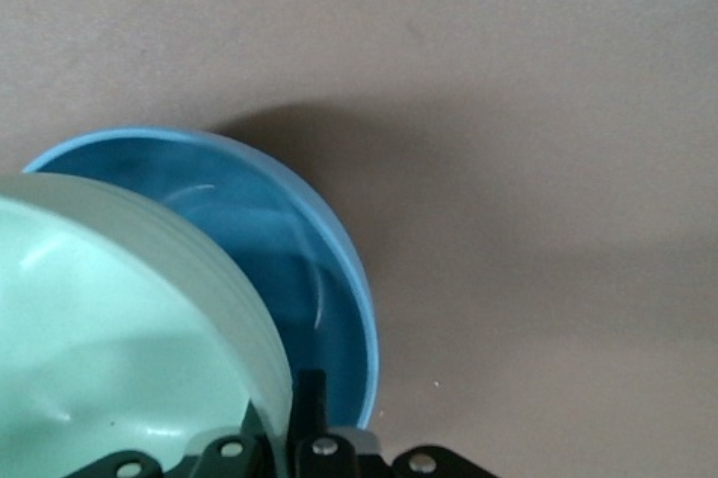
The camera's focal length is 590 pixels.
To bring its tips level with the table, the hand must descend 0.065 metres.
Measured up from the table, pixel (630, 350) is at 0.000 metres.
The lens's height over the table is 0.199 metres.
